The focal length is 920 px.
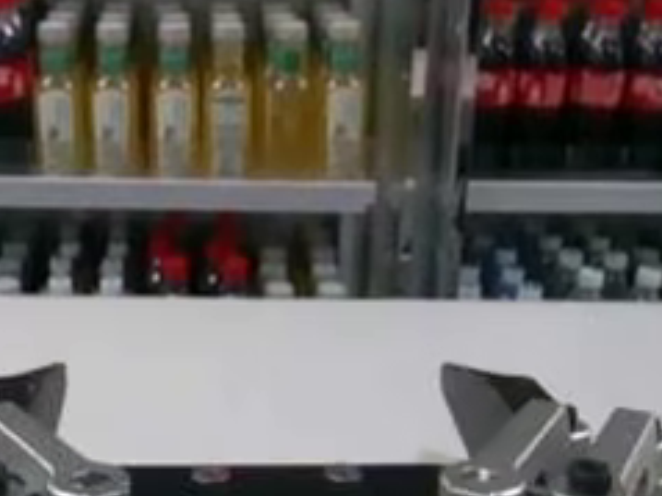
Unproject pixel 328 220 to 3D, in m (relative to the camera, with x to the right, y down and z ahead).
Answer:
(-0.009, -0.044, 1.419)

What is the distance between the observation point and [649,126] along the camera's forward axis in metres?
1.239

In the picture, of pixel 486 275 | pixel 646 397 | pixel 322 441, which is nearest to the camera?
pixel 322 441

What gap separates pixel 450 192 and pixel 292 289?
0.298m

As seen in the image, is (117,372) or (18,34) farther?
(18,34)

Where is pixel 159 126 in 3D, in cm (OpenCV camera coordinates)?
(-21.8, -15.3, 112.9)

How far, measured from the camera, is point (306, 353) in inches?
22.50

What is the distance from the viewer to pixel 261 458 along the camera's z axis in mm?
467

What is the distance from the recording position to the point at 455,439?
0.501 m

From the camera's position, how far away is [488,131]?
1209 millimetres

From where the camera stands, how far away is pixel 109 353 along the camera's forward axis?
0.548 meters

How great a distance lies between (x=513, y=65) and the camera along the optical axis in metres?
1.187

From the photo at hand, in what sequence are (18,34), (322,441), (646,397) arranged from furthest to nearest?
1. (18,34)
2. (646,397)
3. (322,441)

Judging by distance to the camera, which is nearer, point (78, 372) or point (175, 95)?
point (78, 372)

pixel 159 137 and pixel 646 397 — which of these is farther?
pixel 159 137

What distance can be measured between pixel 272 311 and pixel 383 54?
59.4cm

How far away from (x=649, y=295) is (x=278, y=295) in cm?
49.0

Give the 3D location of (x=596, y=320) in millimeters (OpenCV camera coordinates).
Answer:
(176, 47, 656)

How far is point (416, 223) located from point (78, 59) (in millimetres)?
468

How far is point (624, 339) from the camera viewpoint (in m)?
0.632

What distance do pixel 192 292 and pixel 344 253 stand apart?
27.7 centimetres

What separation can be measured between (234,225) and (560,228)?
506 mm

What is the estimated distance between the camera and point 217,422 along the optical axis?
0.494 m
